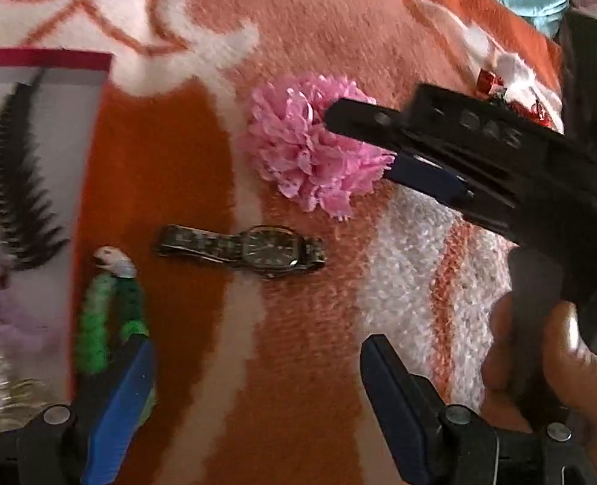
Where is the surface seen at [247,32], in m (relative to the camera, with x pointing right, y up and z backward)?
(-0.038, 0.173, -0.272)

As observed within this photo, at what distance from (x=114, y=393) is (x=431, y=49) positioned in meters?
0.393

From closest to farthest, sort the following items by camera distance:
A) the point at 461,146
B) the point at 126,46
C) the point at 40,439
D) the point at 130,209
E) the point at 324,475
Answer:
the point at 40,439 < the point at 461,146 < the point at 324,475 < the point at 130,209 < the point at 126,46

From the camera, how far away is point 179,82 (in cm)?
23.7

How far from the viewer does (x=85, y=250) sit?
162mm

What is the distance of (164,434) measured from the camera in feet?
0.467

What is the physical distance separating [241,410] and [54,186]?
5.61 inches

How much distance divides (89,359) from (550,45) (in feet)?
2.664

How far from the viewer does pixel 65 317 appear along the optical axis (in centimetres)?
13.7

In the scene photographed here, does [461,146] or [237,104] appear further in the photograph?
[237,104]

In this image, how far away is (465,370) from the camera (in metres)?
0.183

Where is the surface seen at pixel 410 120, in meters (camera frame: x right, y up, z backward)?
(0.038, 0.040, -0.117)

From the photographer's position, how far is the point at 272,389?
157 mm

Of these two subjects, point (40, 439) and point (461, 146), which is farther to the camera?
point (461, 146)

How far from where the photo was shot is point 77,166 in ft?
0.554

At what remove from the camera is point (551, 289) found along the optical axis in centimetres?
11.9

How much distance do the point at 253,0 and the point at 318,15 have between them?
0.060 meters

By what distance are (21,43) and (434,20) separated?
42.3cm

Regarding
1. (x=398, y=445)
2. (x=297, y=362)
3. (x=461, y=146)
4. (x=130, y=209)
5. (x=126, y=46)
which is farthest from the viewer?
(x=126, y=46)

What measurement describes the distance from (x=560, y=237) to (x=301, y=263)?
0.395 ft

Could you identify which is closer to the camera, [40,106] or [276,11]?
[40,106]

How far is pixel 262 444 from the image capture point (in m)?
0.143

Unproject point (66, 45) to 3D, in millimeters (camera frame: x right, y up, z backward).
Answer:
(-160, 142, -200)
